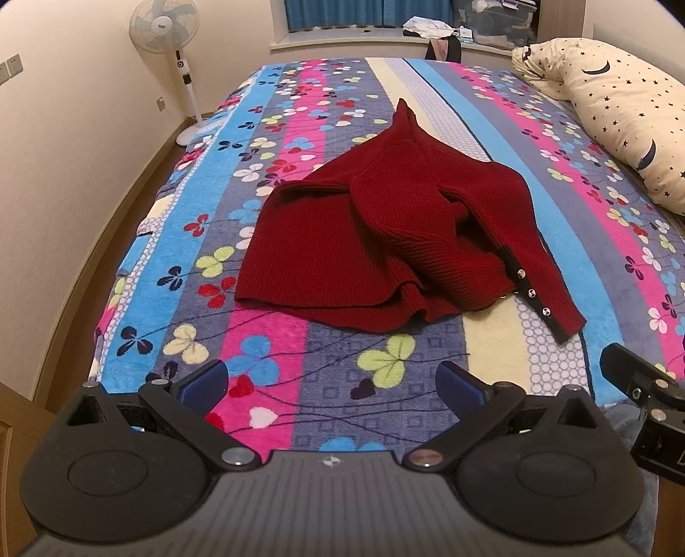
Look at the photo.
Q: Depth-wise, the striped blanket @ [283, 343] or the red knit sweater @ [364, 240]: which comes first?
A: The striped blanket.
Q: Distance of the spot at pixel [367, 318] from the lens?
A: Depth: 42 cm.
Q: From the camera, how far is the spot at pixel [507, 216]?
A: 47 cm, roughly.
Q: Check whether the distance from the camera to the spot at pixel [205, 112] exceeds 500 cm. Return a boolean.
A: false
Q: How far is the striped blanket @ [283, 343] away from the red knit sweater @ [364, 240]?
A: They're about 21 cm apart.
